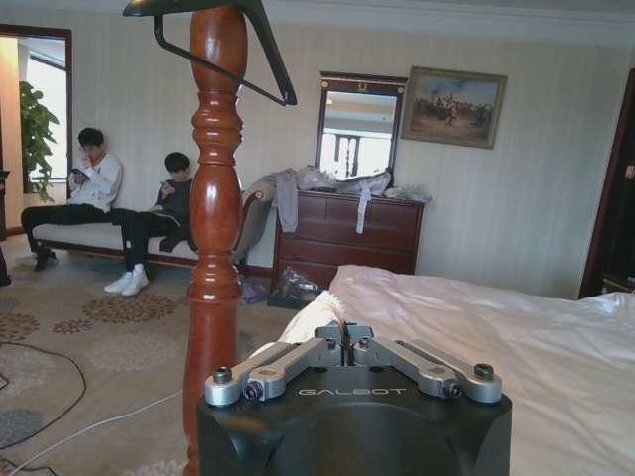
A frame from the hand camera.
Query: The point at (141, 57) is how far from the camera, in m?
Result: Approximately 3.57 meters
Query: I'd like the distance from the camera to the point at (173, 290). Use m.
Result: Approximately 3.10 meters
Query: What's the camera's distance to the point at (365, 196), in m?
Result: Approximately 3.07 meters
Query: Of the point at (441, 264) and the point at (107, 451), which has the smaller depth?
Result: The point at (107, 451)
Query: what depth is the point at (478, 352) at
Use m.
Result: Approximately 0.98 meters
